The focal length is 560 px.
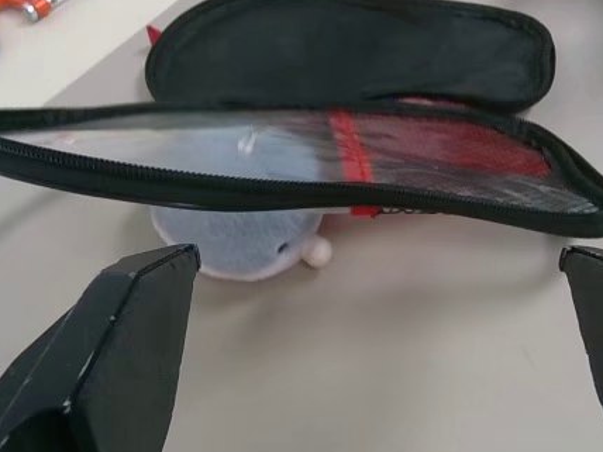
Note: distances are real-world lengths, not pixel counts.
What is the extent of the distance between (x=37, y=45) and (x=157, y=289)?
47.1 centimetres

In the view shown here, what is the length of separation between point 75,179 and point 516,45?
0.932ft

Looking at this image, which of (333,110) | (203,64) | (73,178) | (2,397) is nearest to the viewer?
(2,397)

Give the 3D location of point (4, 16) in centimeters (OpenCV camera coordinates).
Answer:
(-27.8, -19.8, 53.1)

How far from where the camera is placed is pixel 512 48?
1.091ft

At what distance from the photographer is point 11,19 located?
1.719 ft

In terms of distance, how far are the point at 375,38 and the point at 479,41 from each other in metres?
0.07

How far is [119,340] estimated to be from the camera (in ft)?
0.23

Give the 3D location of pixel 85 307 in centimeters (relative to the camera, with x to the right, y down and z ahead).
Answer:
(-2.7, 1.0, 7.3)

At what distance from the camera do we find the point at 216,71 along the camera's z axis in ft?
1.25

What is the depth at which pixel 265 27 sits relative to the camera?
407 millimetres

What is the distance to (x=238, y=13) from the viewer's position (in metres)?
0.42

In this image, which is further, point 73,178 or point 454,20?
point 454,20

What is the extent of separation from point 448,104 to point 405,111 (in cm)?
3.9

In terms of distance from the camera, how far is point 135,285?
7.8cm

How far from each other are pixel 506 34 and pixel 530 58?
3.0 cm

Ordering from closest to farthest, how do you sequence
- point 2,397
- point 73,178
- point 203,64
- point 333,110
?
point 2,397 < point 73,178 < point 333,110 < point 203,64

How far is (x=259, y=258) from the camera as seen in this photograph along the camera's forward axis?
230 mm

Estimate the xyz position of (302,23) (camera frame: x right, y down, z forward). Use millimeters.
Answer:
(1, -147, 400)

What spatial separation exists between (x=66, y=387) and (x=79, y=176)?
0.328ft

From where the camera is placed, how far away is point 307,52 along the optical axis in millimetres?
378
